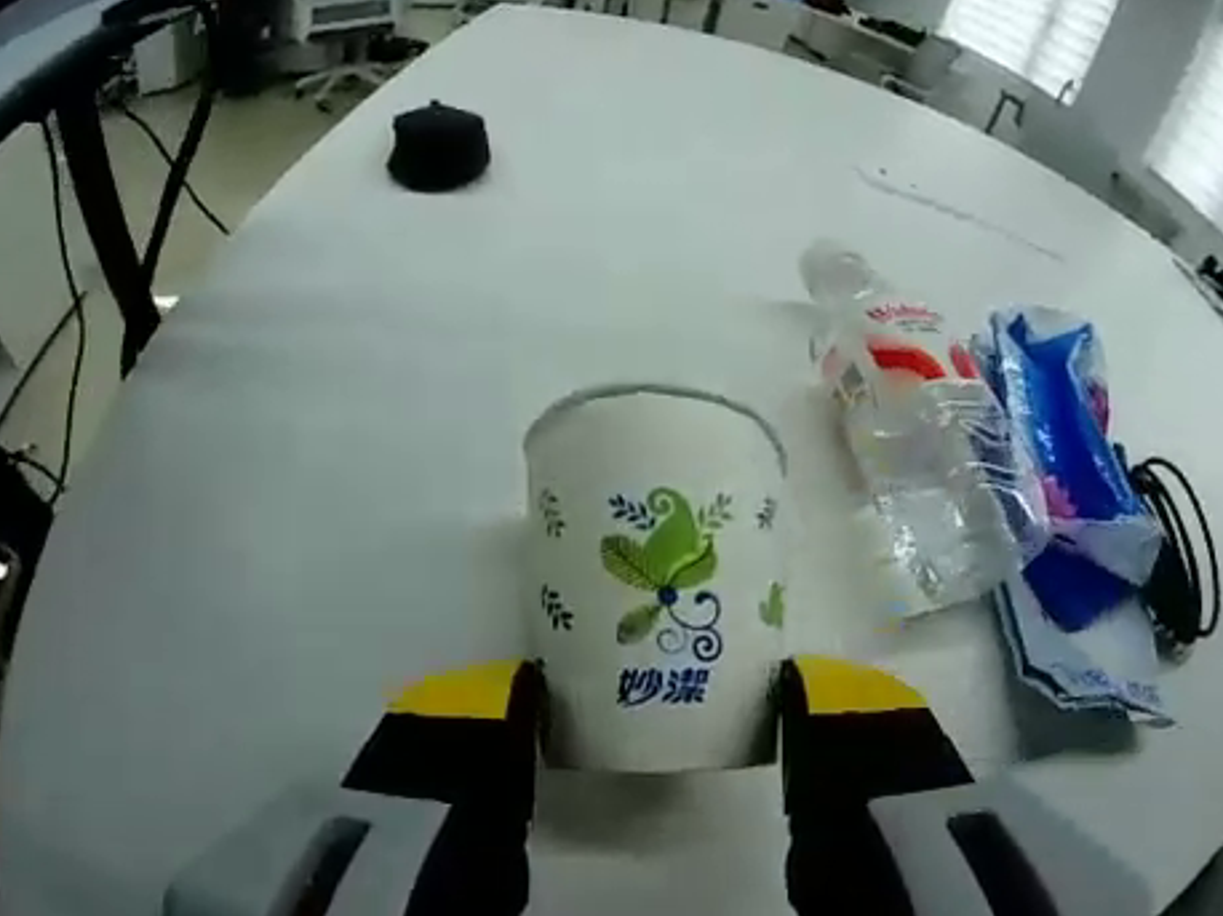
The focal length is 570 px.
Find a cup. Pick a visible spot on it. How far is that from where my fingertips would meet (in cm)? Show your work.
Where the fingertips would meet: at (646, 633), depth ≈ 12.4 cm
Cup: at (660, 575), depth ≈ 10.1 cm
Ahead = object depth - fingertip depth = 10.1 - 12.4 = -2.3 cm
Right of the fingertips ≈ 0.3 cm
Down from the fingertips ≈ -2.1 cm
Straight-line distance = √(ahead² + right² + down²) = √((-2.3)² + 0.3² + (-2.1)²) = 3.1 cm
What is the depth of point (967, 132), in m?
0.885
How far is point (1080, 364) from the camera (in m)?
0.237
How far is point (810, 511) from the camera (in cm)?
20.1
